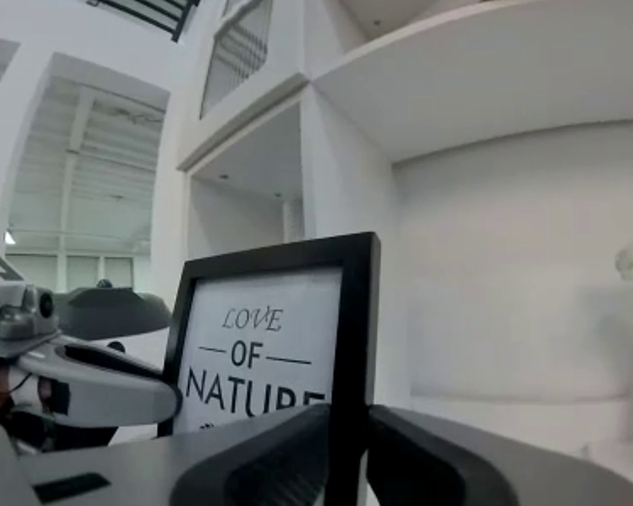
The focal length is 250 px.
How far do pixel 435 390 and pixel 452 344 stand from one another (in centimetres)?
8.5

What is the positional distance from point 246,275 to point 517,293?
1.242 feet

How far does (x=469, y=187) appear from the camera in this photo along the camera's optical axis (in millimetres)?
372

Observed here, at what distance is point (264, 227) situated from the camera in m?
0.553

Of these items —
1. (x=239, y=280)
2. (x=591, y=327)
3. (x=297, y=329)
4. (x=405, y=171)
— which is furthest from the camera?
(x=405, y=171)

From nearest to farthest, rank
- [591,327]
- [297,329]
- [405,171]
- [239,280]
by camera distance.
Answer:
1. [297,329]
2. [239,280]
3. [591,327]
4. [405,171]

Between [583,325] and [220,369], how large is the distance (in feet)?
1.477

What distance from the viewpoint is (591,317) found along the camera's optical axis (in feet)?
0.767

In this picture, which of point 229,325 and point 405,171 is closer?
point 229,325

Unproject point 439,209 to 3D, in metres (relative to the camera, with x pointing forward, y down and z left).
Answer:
(0.400, -0.079, -0.205)

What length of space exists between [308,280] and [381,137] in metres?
0.329

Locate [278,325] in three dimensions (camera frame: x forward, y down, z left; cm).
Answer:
(13.2, 3.8, 2.1)

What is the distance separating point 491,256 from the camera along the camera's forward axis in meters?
0.340

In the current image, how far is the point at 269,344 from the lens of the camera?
0.130 m

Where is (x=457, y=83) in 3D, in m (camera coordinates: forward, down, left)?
(0.249, -0.206, -0.158)

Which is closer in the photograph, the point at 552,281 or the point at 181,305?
the point at 181,305

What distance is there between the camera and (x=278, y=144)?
0.365 metres

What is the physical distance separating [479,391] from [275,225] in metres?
0.517

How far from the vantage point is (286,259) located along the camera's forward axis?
5.47 inches

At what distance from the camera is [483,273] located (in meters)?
0.345

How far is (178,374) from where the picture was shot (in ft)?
0.502

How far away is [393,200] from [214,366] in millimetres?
377

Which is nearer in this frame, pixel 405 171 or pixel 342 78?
pixel 342 78
